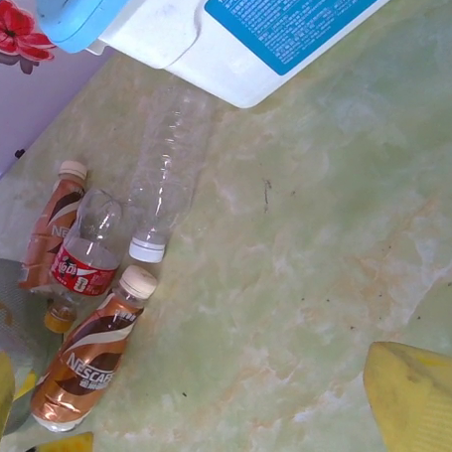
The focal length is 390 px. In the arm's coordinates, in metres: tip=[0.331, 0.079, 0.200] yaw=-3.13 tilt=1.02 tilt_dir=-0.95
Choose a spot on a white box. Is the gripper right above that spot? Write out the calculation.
White box: at (257, 26)
Where the gripper would land: (410, 351)
Error right in the picture ≈ -0.029 m
Error up in the picture ≈ 0.200 m
Picture right, in the arm's axes = (cos(yaw), sin(yaw)) = (cos(-3.13), sin(-3.13)) = (-1.000, -0.012)
Picture up, in the arm's axes = (-sin(yaw), cos(yaw)) = (0.012, -1.000)
Move = error right × picture right + error up × picture up = -0.029 × (-1.000, -0.012) + 0.200 × (0.012, -1.000) = (0.031, -0.200) m
Target = tip + move = (0.331, 0.079) + (0.031, -0.200) = (0.362, -0.121) m
Length of the move = √(0.031² + (-0.200)²) = 0.202 m
Lined up (within 0.02 m)? 0.202 ≥ 0.02, so no
